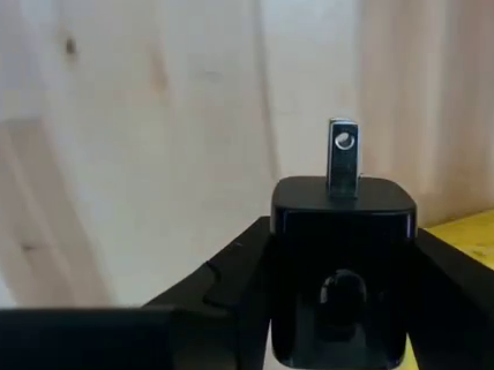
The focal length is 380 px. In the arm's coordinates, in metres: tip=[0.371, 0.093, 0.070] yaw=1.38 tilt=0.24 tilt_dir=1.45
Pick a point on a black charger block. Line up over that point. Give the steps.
Black charger block: at (343, 261)
Spot straight below the gripper: (335, 234)
Error right in the image ~ -0.008 m, ignoring height (the point only appears right of the landing spot because of the viewpoint)
Error up in the image ~ 0.009 m, ignoring height (the point only appears below the landing spot because of the viewpoint)
Image right, in the arm's axes = (cos(yaw), sin(yaw)) = (cos(1.38), sin(1.38)) = (0.190, 0.982)
Image up, in the arm's axes = (-sin(yaw), cos(yaw)) = (-0.982, 0.190)
Move = error right * image right + error up * image up = -0.008 * (0.190, 0.982) + 0.009 * (-0.982, 0.190) = (-0.010, -0.006) m
Target = tip + move = (0.371, 0.093) + (-0.010, -0.006) = (0.361, 0.087) m
Length of the move = sqrt((-0.010)**2 + (-0.006)**2) = 0.012 m
Lined up before moving (within 0.02 m)? 0.012 < 0.02, so yes
